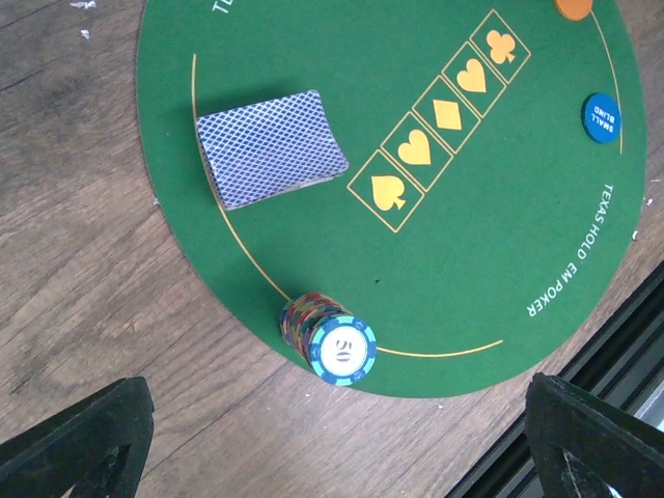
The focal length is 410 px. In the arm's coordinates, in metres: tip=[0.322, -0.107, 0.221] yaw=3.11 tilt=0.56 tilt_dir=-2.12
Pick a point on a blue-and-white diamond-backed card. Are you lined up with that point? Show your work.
Blue-and-white diamond-backed card: at (271, 147)
Spot straight below the gripper: (254, 313)
Error right in the picture ~ 0.008 m
Error up in the picture ~ 0.113 m
Picture right, in the arm's axes = (cos(yaw), sin(yaw)) = (cos(3.11), sin(3.11)) = (-1.000, 0.032)
Picture up, in the arm's axes = (-sin(yaw), cos(yaw)) = (-0.032, -1.000)
Move = error right * picture right + error up * picture up = 0.008 * (-1.000, 0.032) + 0.113 * (-0.032, -1.000) = (-0.012, -0.113) m
Goal = tip + move = (0.322, -0.107) + (-0.012, -0.113) = (0.310, -0.220) m
Length of the move = sqrt((-0.012)**2 + (-0.113)**2) = 0.114 m
Lined up (within 0.02 m)? 0.114 >= 0.02, so no
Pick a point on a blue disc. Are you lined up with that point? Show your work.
Blue disc: at (603, 121)
Spot straight below the gripper: (254, 313)
Error right in the picture ~ 0.345 m
Error up in the picture ~ 0.176 m
Picture right, in the arm's axes = (cos(yaw), sin(yaw)) = (cos(3.11), sin(3.11)) = (-1.000, 0.032)
Picture up, in the arm's axes = (-sin(yaw), cos(yaw)) = (-0.032, -1.000)
Move = error right * picture right + error up * picture up = 0.345 * (-1.000, 0.032) + 0.176 * (-0.032, -1.000) = (-0.351, -0.165) m
Goal = tip + move = (0.322, -0.107) + (-0.351, -0.165) = (-0.029, -0.272) m
Length of the move = sqrt((-0.351)**2 + (-0.165)**2) = 0.388 m
Lined up (within 0.02 m)? 0.388 >= 0.02, so no
